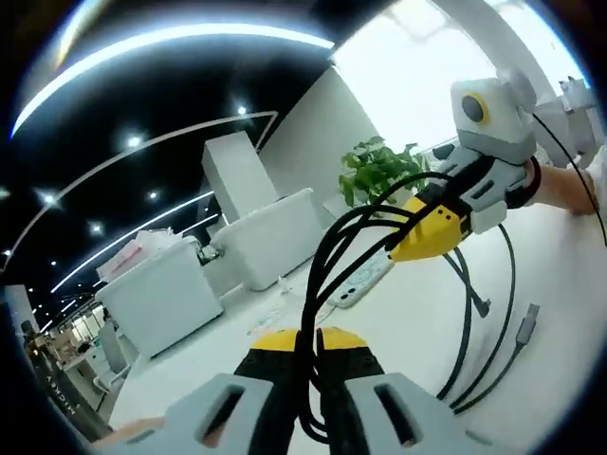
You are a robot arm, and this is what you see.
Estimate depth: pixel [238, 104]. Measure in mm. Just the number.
2472
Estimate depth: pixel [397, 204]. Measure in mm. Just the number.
796
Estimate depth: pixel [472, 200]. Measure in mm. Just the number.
105
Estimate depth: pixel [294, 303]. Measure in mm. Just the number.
421
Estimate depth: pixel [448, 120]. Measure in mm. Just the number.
1549
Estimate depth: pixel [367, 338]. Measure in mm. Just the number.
217
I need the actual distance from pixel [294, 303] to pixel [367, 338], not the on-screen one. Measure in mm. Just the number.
231
